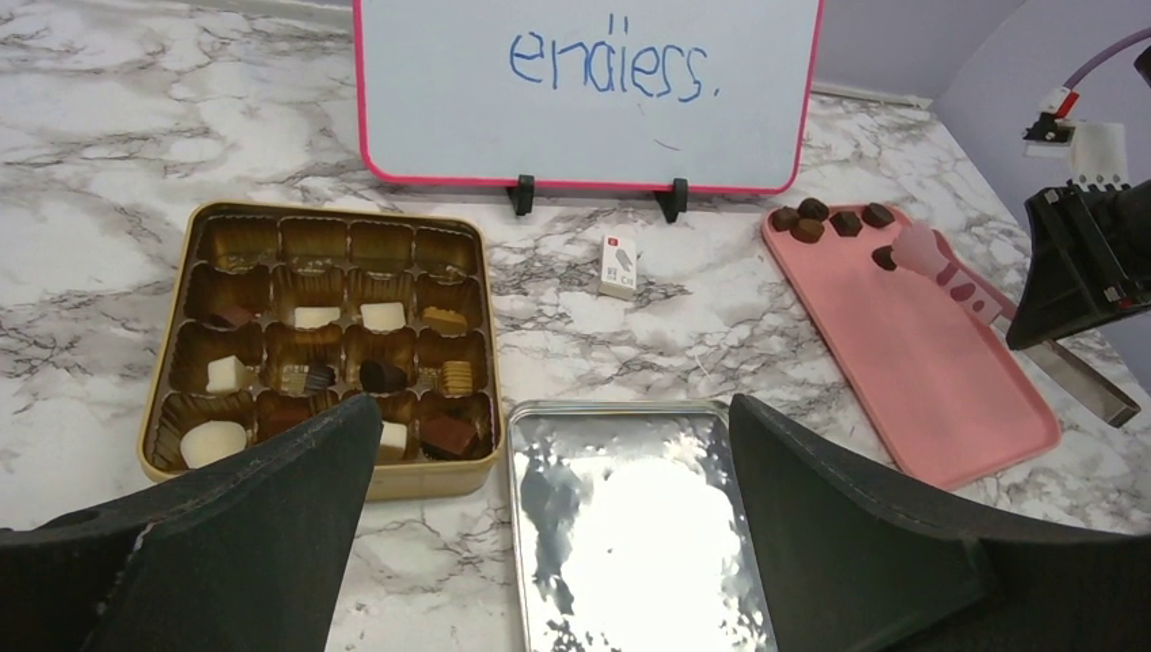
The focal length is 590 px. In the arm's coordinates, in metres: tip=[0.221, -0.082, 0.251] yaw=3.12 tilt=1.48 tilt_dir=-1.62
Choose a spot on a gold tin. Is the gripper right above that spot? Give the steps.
Gold tin: pixel (277, 258)
Where the gripper would land: (446, 594)
Error right in the picture: about -0.139 m
Error up in the picture: about 0.194 m
Picture right, in the arm's axes = (cos(yaw), sin(yaw)) = (cos(3.12), sin(3.12)) = (-1.000, 0.022)
Picture up, in the arm's axes = (-sin(yaw), cos(yaw)) = (-0.022, -1.000)
Move = error right * picture right + error up * picture up = -0.139 * (-1.000, 0.022) + 0.194 * (-0.022, -1.000) = (0.135, -0.197) m
Target = tip + move = (0.221, -0.082) + (0.135, -0.197) = (0.356, -0.279) m
Distance to move = sqrt(0.135^2 + (-0.197)^2) = 0.239 m
Lined up (within 0.02 m)? 0.239 >= 0.02, so no
